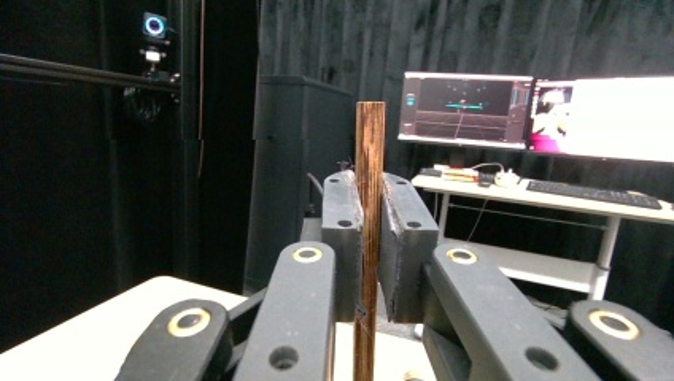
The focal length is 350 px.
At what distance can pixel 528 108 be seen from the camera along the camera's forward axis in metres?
1.59

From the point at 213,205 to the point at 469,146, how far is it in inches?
49.33

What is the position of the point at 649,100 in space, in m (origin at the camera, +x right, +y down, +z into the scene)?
(1.255, -0.360, 1.373)

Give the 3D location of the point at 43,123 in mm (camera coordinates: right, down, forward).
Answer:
(-901, -209, 1057)

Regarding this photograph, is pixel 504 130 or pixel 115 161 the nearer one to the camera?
pixel 115 161

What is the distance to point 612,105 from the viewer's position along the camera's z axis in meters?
1.44

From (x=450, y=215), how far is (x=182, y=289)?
1.61m

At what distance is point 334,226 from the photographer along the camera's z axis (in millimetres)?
78

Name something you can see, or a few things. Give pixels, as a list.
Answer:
- dark wooden chopstick (367, 238)

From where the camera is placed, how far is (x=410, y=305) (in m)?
0.08

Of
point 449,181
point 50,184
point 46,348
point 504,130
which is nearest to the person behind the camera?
point 46,348

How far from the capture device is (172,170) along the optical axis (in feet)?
4.83

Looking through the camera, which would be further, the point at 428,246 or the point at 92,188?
the point at 92,188

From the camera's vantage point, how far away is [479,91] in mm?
1649

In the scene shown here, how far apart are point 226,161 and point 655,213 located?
62.81 inches

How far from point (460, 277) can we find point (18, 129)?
135.0cm

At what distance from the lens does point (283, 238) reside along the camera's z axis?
166.7cm

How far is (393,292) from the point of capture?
8.2cm
